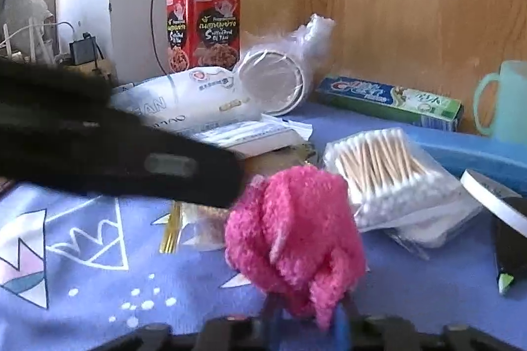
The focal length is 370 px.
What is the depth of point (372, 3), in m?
0.456
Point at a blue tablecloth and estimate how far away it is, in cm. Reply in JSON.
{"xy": [440, 307], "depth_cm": 16.8}
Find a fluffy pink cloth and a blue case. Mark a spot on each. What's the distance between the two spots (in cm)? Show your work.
Fluffy pink cloth: at (294, 239), depth ~ 13.3 cm
Blue case: at (488, 154), depth ~ 27.5 cm
Gap in the image plane ~ 16.6 cm
Depth gap = 27.5 - 13.3 = 14.2 cm
Straight-line distance = sqrt(gap in the image plane**2 + depth gap**2) = sqrt(16.6**2 + 14.2**2) = 21.8 cm
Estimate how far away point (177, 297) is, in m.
0.176
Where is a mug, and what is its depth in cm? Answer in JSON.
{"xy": [520, 101], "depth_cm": 31.0}
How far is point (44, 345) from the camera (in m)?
0.141
